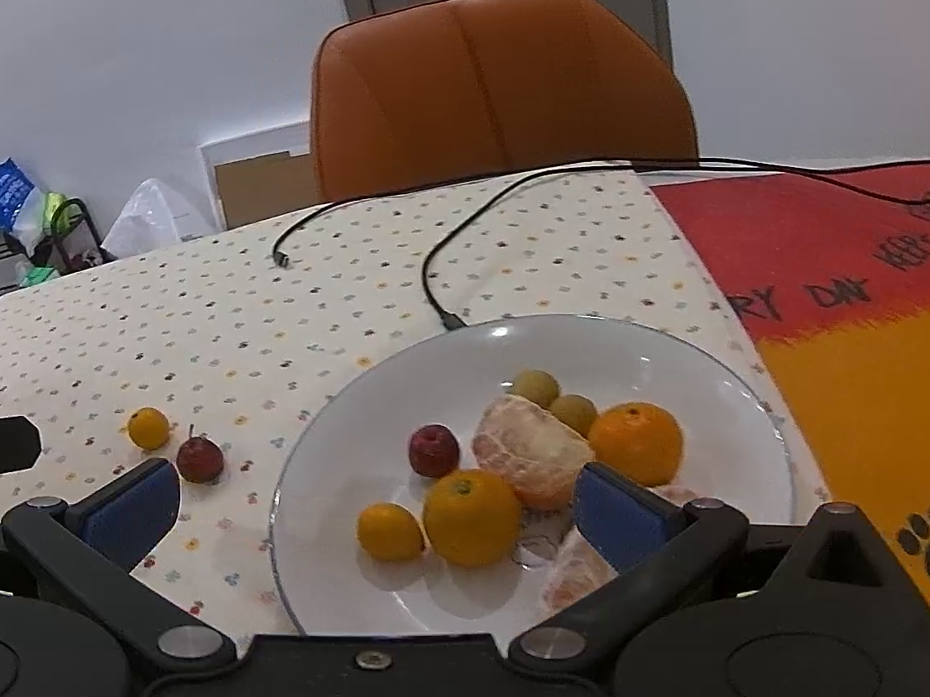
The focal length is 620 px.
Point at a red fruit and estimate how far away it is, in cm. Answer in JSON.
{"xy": [431, 448], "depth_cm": 27.5}
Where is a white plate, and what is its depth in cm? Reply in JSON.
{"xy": [348, 463], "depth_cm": 27.6}
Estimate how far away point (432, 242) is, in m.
0.488
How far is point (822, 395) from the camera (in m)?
0.260
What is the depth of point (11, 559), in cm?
7.4
